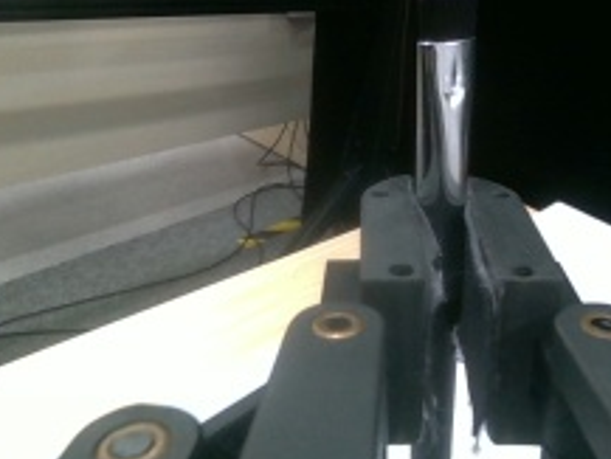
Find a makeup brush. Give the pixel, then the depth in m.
<443, 83>, 0.09 m
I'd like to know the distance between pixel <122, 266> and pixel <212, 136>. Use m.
0.43
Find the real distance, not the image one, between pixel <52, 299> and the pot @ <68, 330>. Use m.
No pot in this image.
